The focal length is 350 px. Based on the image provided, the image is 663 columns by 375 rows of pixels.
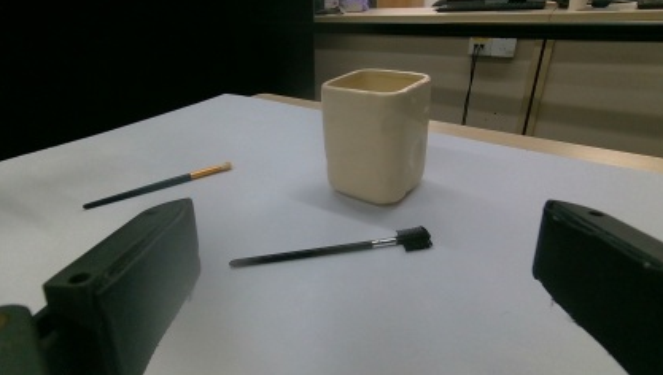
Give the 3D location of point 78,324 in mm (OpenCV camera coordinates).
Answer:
(-39, 21, 53)

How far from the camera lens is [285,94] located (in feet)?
4.688

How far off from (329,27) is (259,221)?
1184mm

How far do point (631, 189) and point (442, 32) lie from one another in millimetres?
898

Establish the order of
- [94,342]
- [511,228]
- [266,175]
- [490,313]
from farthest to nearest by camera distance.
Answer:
[266,175]
[511,228]
[490,313]
[94,342]

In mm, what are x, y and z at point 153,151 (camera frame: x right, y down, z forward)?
(-250, -50, 485)

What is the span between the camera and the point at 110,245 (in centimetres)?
6.4

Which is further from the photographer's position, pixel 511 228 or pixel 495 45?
pixel 495 45

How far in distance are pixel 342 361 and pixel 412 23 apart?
116.4cm

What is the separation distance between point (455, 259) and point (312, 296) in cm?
11.3

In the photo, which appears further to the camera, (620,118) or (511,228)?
(620,118)

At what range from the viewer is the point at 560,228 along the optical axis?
0.077 metres

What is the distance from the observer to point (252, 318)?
228 mm

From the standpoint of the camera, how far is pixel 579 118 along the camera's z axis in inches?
50.49

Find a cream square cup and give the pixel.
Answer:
[377,134]

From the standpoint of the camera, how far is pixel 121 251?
6.2 cm

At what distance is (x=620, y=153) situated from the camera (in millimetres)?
456

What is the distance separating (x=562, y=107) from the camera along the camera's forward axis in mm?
1299
